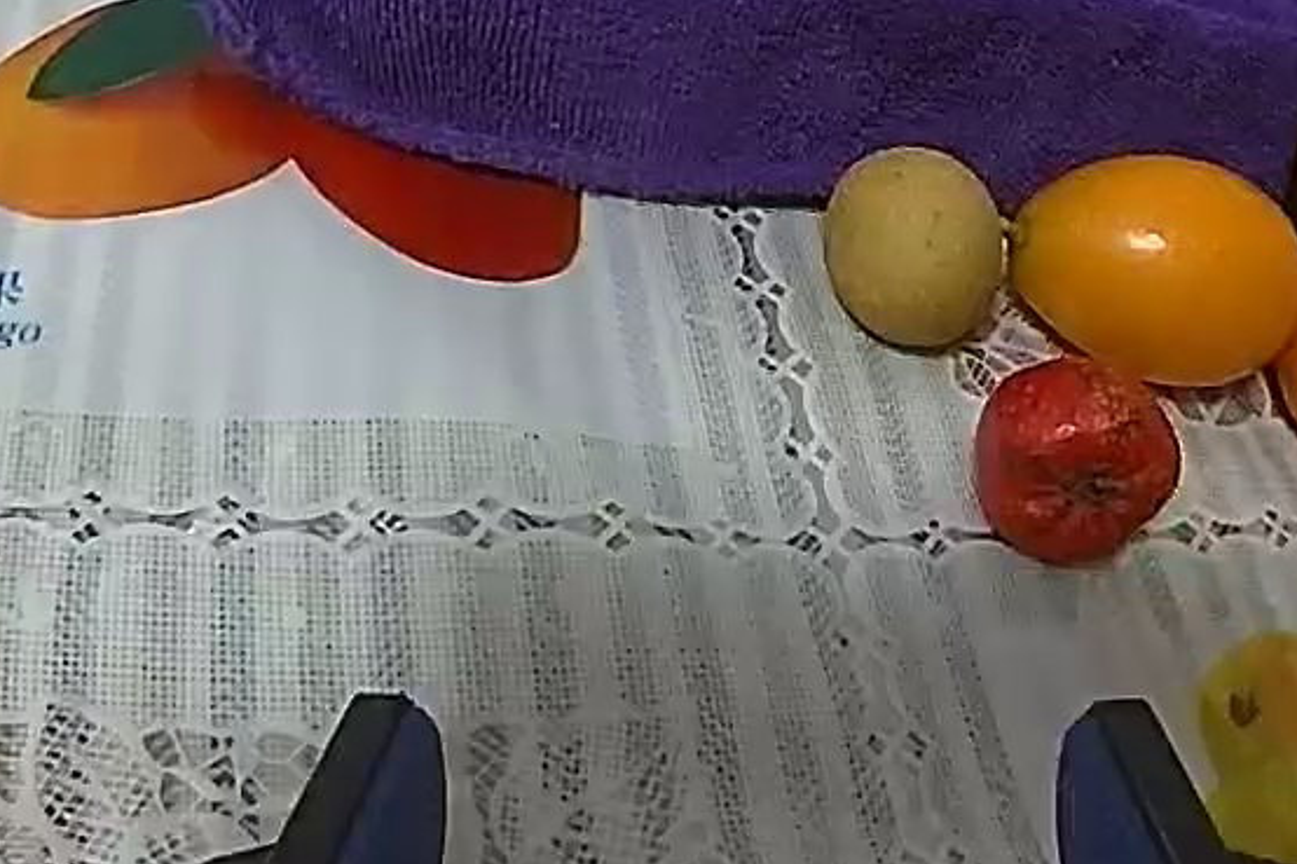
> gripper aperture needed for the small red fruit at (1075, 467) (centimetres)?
2.5
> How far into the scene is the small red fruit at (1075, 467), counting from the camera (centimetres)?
16.3
